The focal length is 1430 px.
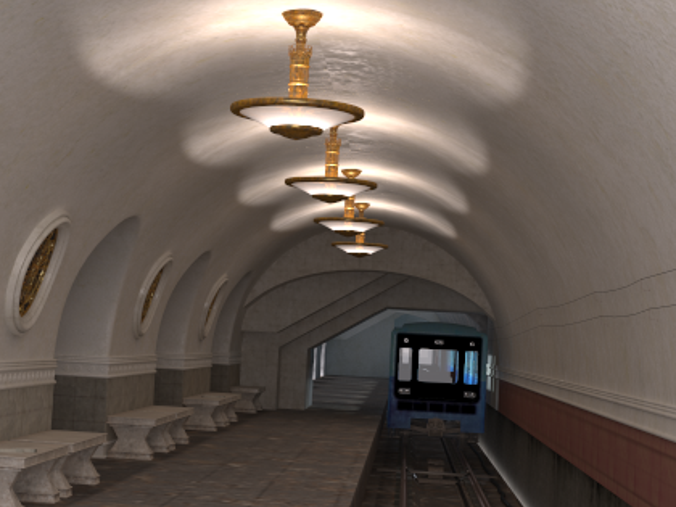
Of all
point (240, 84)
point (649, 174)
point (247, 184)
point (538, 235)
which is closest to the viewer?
point (649, 174)

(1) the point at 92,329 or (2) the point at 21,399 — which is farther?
(1) the point at 92,329

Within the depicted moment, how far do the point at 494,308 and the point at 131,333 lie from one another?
11.5 m

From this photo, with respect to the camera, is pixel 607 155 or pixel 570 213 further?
pixel 570 213

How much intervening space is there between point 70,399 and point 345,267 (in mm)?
13065

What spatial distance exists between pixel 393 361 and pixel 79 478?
18403 millimetres

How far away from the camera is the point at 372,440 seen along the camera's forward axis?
23.3 meters

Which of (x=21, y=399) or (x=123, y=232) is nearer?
(x=21, y=399)

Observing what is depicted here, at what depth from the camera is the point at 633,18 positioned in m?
7.33

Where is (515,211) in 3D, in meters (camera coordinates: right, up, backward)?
(2.04, 0.48, -16.57)

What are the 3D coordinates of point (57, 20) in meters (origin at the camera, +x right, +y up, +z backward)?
(-1.82, 1.52, -9.17)

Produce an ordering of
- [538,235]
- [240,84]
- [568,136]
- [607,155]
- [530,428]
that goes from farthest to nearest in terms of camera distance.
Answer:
[530,428] > [538,235] > [240,84] > [568,136] > [607,155]

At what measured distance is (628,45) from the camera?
25.5 ft

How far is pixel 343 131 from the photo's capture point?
54.6ft

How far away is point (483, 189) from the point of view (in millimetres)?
17146

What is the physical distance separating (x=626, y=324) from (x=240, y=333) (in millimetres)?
18850

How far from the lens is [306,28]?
10.7 metres

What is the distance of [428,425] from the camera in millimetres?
31990

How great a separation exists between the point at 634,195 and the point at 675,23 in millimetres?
3421

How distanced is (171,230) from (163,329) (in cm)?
535

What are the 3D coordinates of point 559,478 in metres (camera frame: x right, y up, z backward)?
(2.90, -2.97, -19.08)

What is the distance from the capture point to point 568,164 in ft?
38.5

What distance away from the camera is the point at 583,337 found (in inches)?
621
